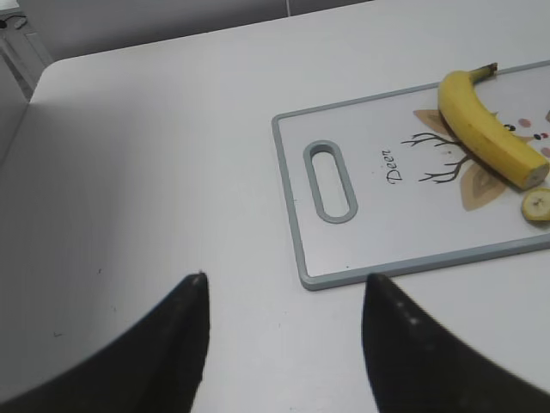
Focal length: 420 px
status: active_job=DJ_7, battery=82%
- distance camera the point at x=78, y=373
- about 2.8 inches
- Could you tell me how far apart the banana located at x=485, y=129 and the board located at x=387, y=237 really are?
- about 5.1 inches
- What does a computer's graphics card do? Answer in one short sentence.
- It produces the images shown on the screen.
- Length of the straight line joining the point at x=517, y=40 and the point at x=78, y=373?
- about 23.5 inches
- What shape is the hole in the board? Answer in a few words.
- a rounded, elongated slot
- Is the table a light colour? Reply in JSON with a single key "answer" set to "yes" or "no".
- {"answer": "yes"}
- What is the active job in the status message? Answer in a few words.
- DJ_7
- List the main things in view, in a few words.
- table, cutting board, cut banana, gripper fingers
